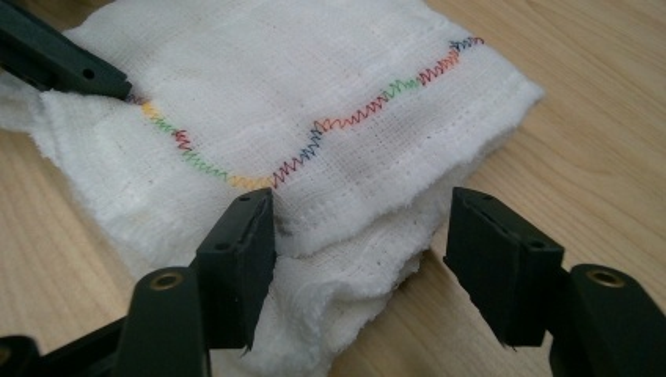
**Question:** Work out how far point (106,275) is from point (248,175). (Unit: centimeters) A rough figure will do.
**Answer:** 6 cm

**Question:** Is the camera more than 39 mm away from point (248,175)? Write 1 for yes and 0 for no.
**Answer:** 1

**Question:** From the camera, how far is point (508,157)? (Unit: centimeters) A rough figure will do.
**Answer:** 13 cm

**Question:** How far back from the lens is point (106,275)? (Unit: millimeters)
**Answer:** 106 mm

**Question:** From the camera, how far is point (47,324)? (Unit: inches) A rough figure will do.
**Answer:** 4 in

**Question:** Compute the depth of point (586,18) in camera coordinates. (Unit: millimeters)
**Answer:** 172 mm

